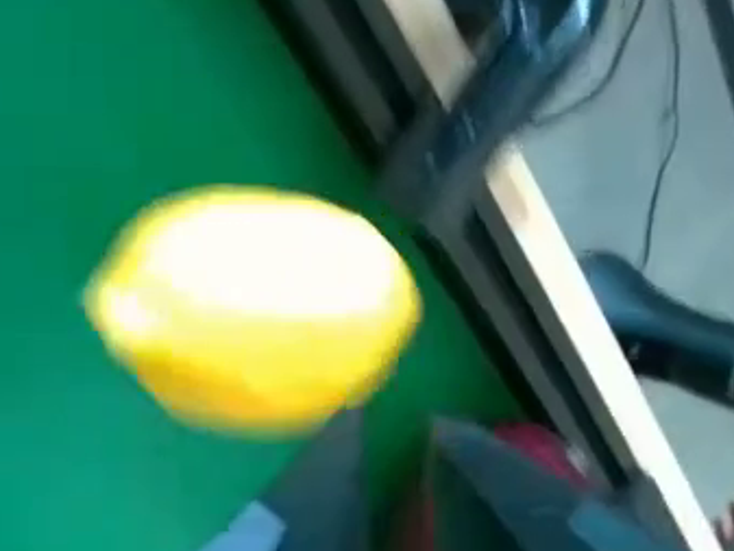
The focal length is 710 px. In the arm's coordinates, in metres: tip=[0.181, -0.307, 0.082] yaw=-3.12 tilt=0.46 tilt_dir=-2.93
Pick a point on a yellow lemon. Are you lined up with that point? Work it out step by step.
Yellow lemon: pixel (251, 297)
Where the gripper would land: (302, 367)
Error right in the image ≈ -0.010 m
Error up in the image ≈ 0.015 m
Image right, in the arm's axes = (cos(yaw), sin(yaw)) = (cos(-3.12), sin(-3.12)) = (-1.000, -0.022)
Image up, in the arm's axes = (-sin(yaw), cos(yaw)) = (0.022, -1.000)
Move = error right * image right + error up * image up = -0.010 * (-1.000, -0.022) + 0.015 * (0.022, -1.000) = (0.010, -0.015) m
New position = tip + move = (0.181, -0.307) + (0.010, -0.015) = (0.191, -0.322) m
Distance to move = sqrt(0.010^2 + (-0.015)^2) = 0.018 m
Lined up (within 0.02 m)? 0.018 < 0.02, so yes
